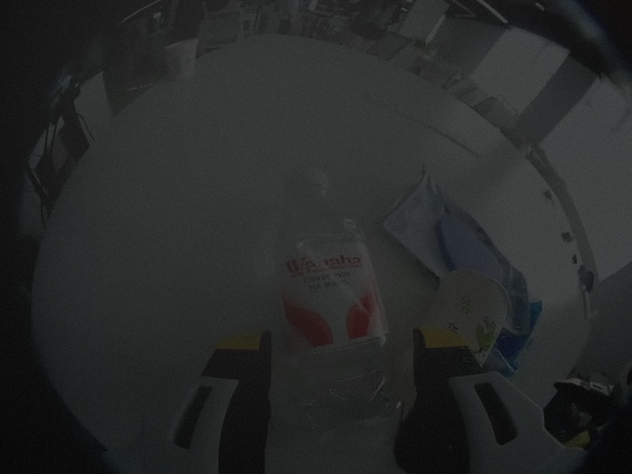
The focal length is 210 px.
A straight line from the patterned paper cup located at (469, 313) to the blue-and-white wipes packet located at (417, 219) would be 0.11 metres long.
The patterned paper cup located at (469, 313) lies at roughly 0.11 metres from the camera.
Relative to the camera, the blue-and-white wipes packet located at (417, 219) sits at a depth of 0.20 metres.
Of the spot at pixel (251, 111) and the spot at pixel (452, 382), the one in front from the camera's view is the spot at pixel (452, 382).
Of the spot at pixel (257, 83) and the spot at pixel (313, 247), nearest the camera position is the spot at pixel (313, 247).
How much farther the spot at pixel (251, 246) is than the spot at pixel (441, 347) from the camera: 0.07 metres.
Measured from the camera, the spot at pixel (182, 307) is 0.11 metres away.
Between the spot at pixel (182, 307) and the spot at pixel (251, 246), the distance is 0.07 metres.
